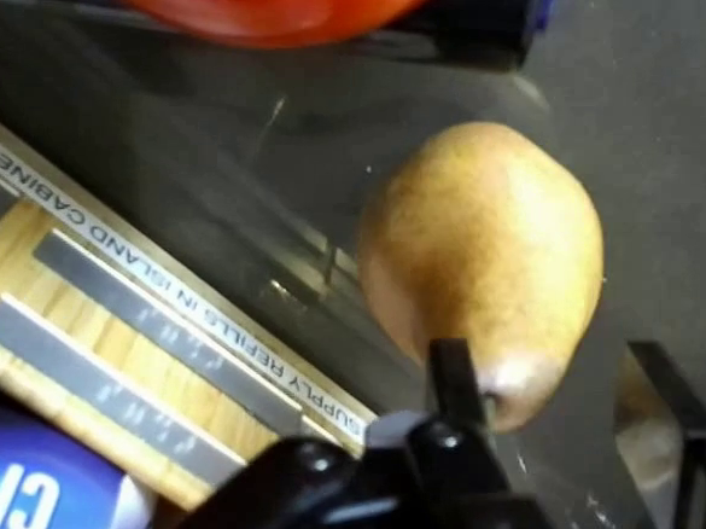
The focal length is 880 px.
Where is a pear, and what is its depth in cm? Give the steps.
Pixel: (479, 226)
Endpoints: (413, 356), (566, 171)
Span in pixels = sqrt((566 - 413)**2 + (356 - 171)**2) = 240 px
Actual span ~ 5.5 cm
Depth = focal length * actual span / span in pixels = 880 * 5.5 / 240 = 20.2 cm
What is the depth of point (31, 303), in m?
0.222
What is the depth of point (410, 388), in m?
0.312
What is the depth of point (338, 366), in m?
0.308
